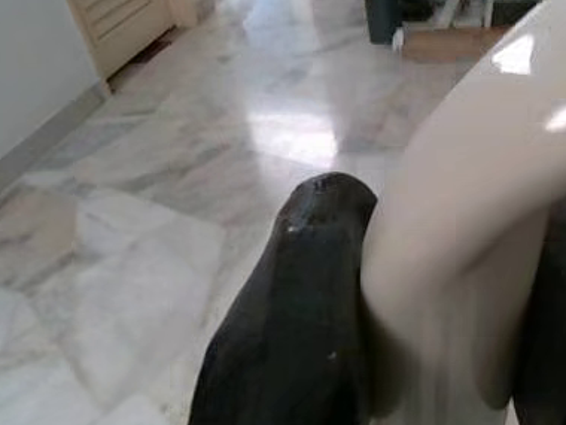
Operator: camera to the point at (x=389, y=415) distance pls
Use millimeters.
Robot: about 75 mm
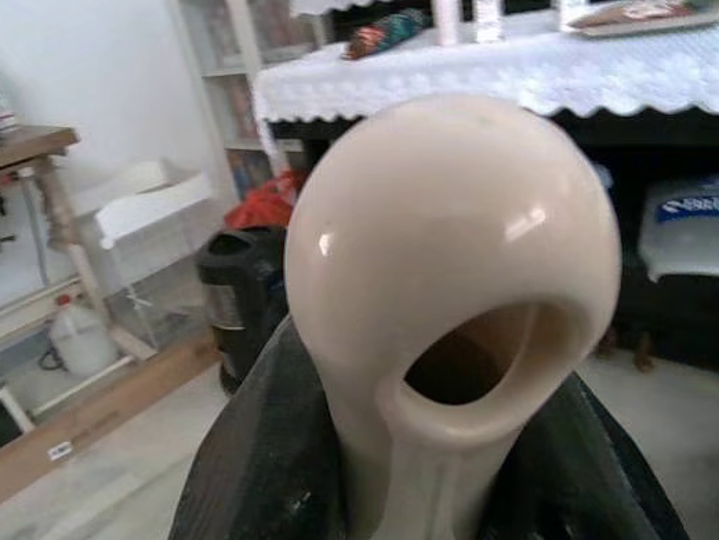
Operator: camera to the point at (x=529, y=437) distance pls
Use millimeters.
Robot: about 68 mm
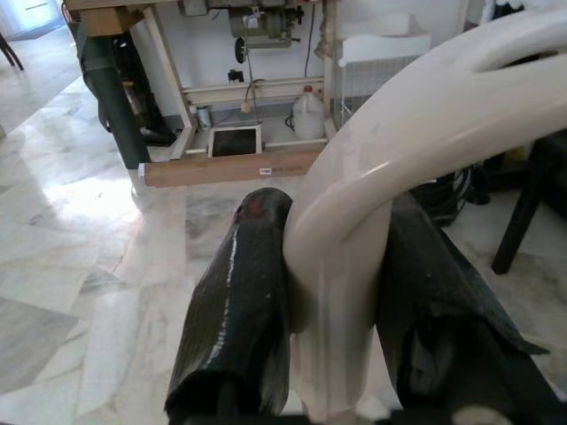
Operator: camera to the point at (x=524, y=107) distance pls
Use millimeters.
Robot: about 69 mm
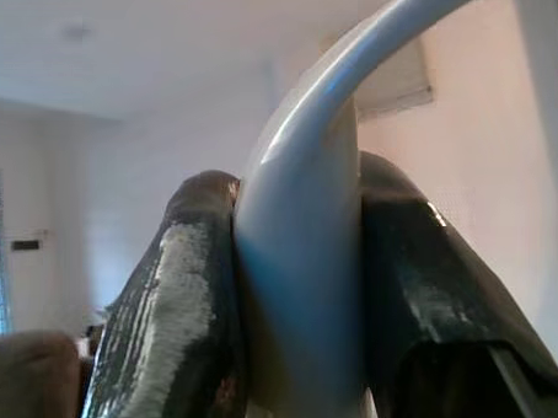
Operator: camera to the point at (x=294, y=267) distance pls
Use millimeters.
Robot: about 68 mm
